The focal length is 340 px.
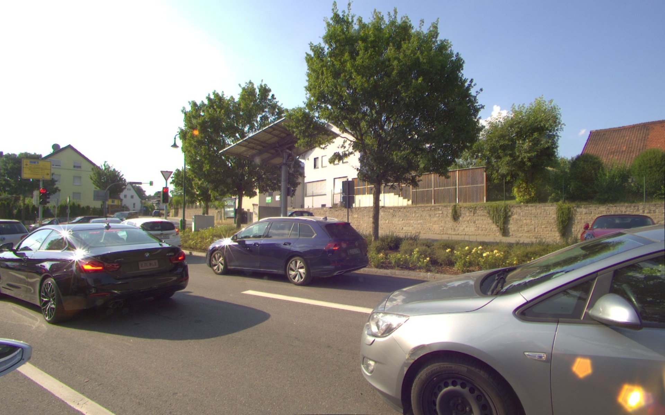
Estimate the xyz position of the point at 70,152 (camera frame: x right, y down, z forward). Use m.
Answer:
(-45.71, -10.25, 59.31)

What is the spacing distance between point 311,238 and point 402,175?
17.6 ft

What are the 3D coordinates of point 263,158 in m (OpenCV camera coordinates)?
(-3.35, -2.57, 16.36)

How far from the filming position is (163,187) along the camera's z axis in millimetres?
24396

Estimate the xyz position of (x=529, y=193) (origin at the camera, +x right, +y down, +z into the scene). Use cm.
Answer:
(1230, -121, 2124)

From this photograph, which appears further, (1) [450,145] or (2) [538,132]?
(2) [538,132]

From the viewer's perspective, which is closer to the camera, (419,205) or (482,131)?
(482,131)

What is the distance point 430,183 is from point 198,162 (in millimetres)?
17923

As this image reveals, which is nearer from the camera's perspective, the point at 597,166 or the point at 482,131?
the point at 482,131

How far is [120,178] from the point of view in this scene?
54.4m

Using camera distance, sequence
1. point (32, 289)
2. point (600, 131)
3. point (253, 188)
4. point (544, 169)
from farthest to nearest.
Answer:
1. point (600, 131)
2. point (544, 169)
3. point (253, 188)
4. point (32, 289)

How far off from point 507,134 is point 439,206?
21.5 ft

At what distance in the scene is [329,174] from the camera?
40933 millimetres

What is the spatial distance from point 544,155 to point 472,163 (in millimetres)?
5614

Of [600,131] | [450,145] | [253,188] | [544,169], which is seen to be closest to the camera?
[450,145]

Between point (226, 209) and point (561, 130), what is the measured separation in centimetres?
4292

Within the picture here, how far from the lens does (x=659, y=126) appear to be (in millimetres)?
33025

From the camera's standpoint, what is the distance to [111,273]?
4732 mm

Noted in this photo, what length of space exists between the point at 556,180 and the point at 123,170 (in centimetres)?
6070

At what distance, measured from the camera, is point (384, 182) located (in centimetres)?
1363

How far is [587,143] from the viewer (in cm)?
3605

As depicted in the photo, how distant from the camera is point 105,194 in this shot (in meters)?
50.1

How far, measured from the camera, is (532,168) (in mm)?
21653
